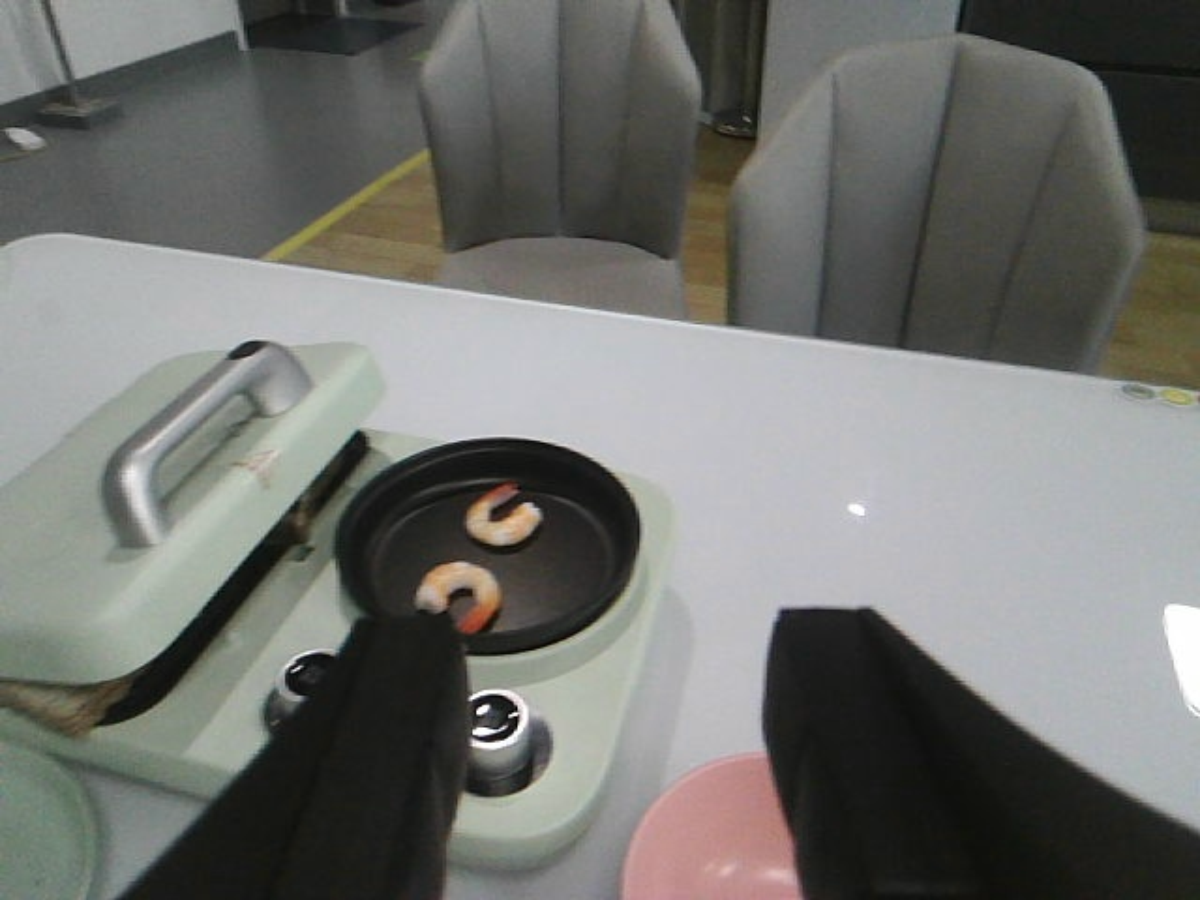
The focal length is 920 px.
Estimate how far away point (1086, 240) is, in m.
1.075
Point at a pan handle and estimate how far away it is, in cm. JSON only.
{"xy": [259, 370], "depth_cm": 47.8}
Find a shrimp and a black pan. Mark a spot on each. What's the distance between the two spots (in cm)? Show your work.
Shrimp: at (443, 580), depth ≈ 48.5 cm
Black pan: at (402, 529), depth ≈ 53.0 cm
Difference across the image ≈ 3.8 cm
Depth difference = 53.0 - 48.5 = 4.5 cm
Distance = √(difference across the image² + depth difference²) = √(3.8² + 4.5²) = 5.9 cm
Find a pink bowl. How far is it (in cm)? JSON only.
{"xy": [709, 842], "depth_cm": 38.8}
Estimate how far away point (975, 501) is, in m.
0.651
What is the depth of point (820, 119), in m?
1.189
